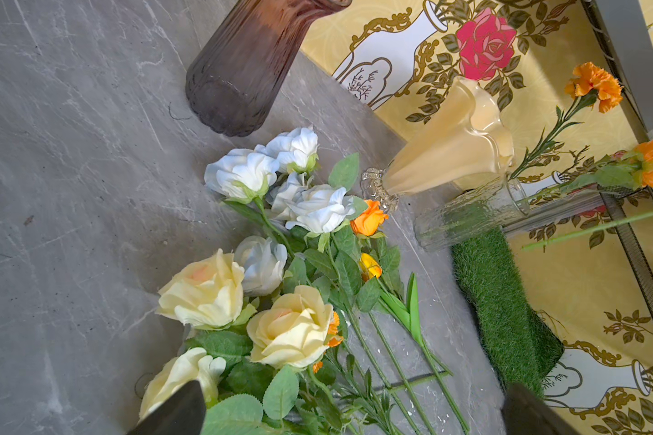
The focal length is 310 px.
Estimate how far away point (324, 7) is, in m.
0.277
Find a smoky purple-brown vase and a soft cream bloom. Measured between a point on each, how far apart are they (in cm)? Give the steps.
Smoky purple-brown vase: at (235, 76), depth ≈ 34.0 cm
Soft cream bloom: at (202, 295), depth ≈ 24.0 cm
Gap in the image plane ≈ 20.9 cm
Depth gap = 34.0 - 24.0 = 10.0 cm
Distance = sqrt(gap in the image plane^2 + depth gap^2) = sqrt(20.9^2 + 10.0^2) = 23.2 cm
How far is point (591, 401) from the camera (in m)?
0.702
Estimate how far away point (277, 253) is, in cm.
32.5
